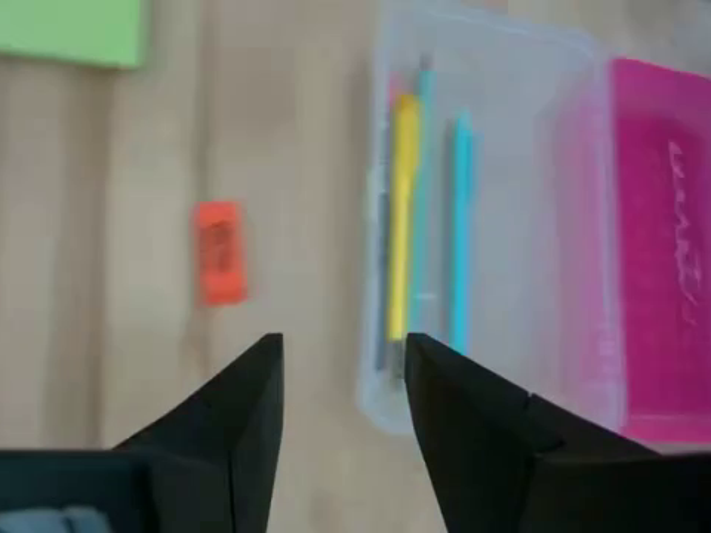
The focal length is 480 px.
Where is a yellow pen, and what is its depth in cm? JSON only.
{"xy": [408, 104], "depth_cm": 26.4}
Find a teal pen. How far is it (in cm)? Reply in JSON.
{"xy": [424, 79], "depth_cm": 27.7}
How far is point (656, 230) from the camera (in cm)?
30.8
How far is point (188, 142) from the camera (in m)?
0.24
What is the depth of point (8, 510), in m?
0.04
